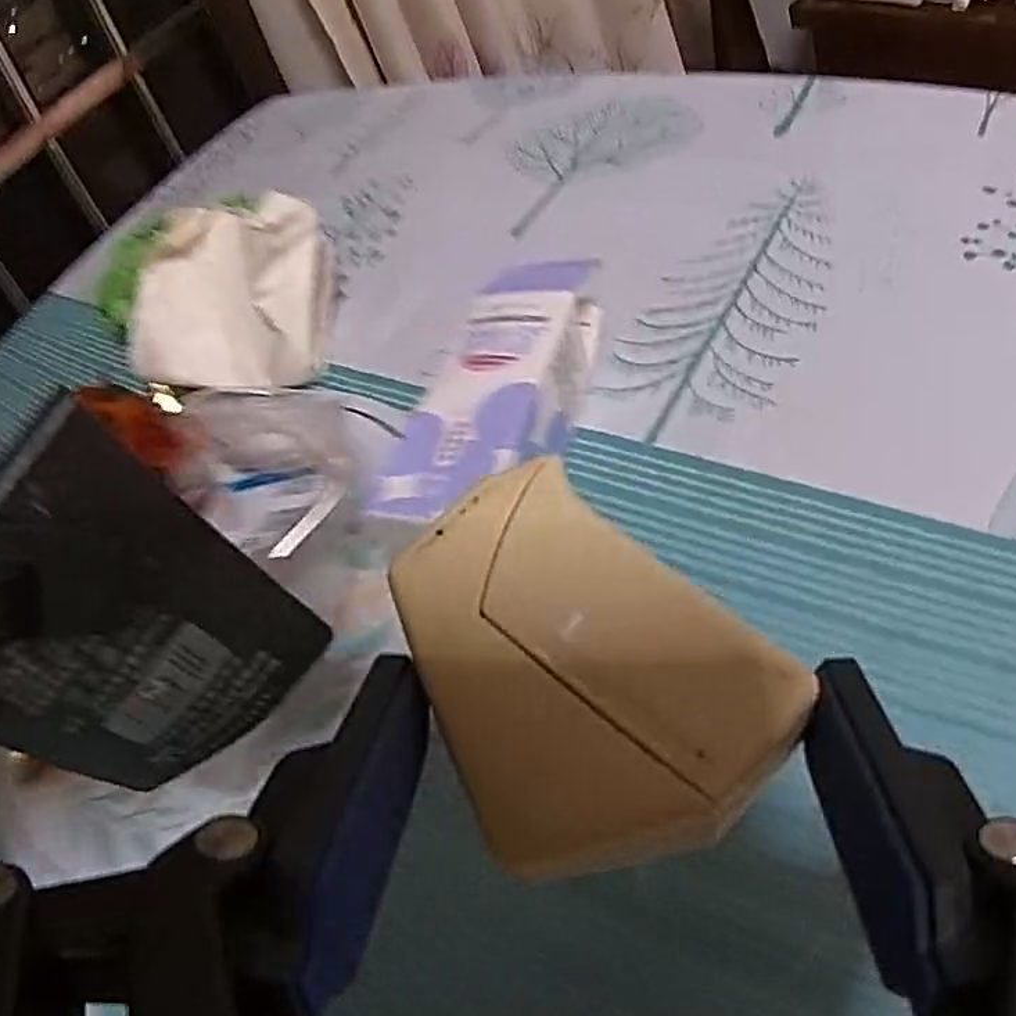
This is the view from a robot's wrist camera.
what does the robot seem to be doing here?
picking up or moving a tan box
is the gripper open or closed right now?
partly open, with the tan object between its jaws
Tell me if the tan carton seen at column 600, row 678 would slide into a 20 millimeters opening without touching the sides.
no
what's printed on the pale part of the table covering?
it has teal drawings of trees and plants on it.
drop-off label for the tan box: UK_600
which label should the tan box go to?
the tan box should go to UK_600.
